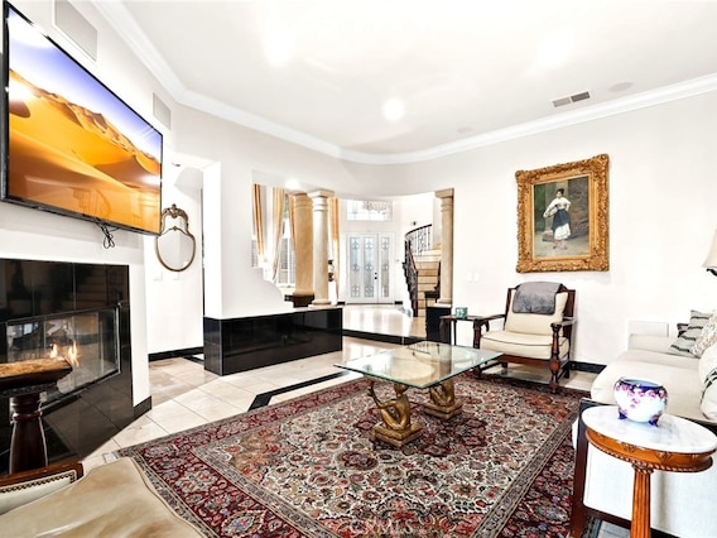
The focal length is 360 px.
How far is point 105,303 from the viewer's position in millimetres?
2572

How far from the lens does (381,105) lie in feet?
13.8

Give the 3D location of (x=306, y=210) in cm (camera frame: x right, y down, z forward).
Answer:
(-93, -103, 638)

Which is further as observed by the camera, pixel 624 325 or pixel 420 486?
pixel 624 325

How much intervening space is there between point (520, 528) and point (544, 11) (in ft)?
10.8

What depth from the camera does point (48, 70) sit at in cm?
188

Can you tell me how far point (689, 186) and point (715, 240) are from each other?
80 cm

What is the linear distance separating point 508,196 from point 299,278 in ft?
11.4

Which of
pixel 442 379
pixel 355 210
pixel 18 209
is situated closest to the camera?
pixel 18 209

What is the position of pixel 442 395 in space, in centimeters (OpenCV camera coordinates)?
(69, 105, 300)

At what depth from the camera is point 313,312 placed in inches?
204

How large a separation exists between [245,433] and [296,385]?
45.5 inches

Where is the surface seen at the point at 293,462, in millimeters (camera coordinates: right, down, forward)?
(-405, 1205, 2249)

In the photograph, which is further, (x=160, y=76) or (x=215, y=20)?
(x=160, y=76)

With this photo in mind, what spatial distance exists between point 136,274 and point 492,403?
3274 mm

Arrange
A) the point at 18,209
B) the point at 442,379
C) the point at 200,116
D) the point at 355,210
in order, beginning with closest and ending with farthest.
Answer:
the point at 18,209 < the point at 442,379 < the point at 200,116 < the point at 355,210

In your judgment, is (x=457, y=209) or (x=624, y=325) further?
(x=457, y=209)

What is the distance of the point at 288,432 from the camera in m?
2.66

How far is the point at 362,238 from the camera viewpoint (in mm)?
12198

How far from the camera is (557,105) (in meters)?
4.22

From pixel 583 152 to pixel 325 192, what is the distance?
11.4 feet

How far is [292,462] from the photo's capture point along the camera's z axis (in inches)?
88.6

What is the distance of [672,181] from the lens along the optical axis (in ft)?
12.7
